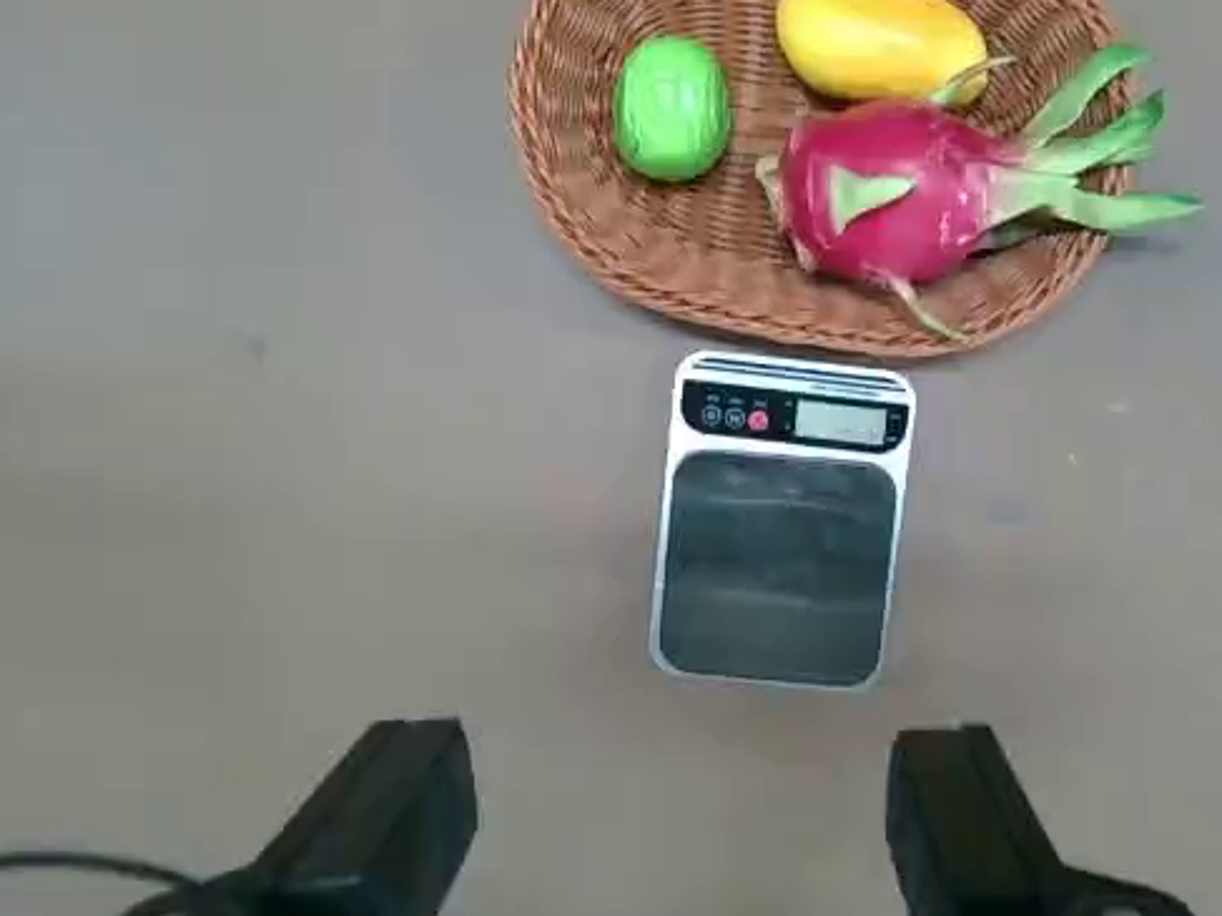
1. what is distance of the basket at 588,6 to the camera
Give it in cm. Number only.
54.9
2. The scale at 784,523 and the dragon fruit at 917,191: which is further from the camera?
scale
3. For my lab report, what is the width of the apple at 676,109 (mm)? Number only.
65
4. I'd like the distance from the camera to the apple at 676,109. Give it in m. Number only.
0.519
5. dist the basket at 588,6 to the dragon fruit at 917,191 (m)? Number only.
0.225
